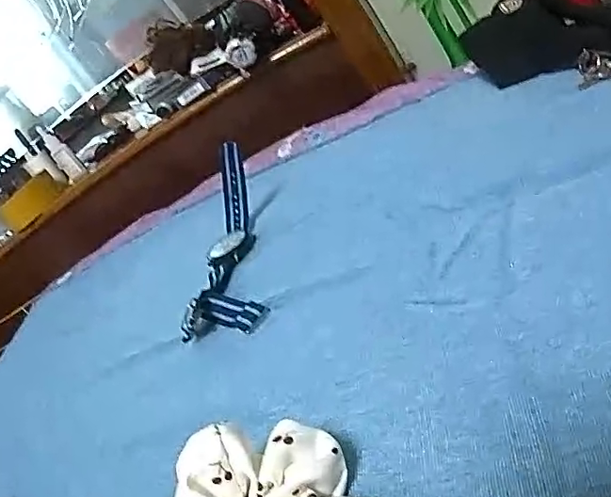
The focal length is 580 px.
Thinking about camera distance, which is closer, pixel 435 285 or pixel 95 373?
pixel 435 285

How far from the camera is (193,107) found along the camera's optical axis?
772 mm

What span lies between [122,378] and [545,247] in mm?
304

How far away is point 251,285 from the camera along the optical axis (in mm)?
414

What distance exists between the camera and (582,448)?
17.6 centimetres

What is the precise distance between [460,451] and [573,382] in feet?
0.172

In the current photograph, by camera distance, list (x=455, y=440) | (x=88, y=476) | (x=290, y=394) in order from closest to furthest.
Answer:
(x=455, y=440) < (x=290, y=394) < (x=88, y=476)

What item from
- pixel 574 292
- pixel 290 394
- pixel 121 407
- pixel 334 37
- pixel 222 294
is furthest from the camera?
pixel 334 37

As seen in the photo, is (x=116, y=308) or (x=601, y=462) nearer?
(x=601, y=462)

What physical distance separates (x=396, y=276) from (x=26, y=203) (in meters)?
0.727

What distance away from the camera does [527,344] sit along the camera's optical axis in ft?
0.757

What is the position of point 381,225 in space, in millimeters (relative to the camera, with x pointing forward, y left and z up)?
(389, -51, 17)

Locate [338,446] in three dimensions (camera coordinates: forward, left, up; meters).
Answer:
(0.216, -0.013, -0.077)

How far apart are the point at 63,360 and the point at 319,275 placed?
0.288 meters

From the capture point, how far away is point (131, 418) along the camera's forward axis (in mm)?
351

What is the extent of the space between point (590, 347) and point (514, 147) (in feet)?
0.694

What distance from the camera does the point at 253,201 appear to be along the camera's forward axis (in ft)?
1.852

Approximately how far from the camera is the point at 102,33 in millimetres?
905

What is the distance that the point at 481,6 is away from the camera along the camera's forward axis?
2.701 ft

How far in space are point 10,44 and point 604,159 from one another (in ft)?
3.240

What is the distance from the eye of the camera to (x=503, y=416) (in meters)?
0.206

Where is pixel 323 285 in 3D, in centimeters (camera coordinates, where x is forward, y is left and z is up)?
(36.2, -1.1, -2.3)

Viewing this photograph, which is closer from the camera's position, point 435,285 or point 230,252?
point 435,285
